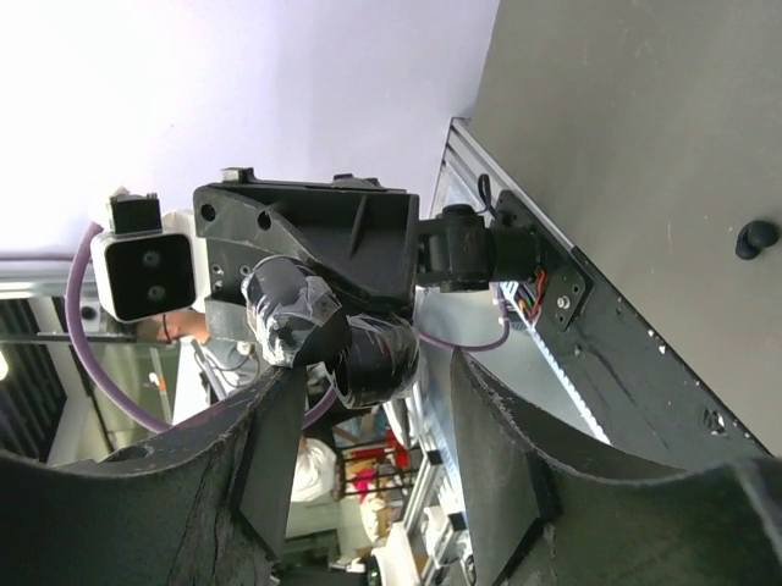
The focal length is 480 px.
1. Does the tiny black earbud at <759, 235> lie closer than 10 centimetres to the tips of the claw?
No.
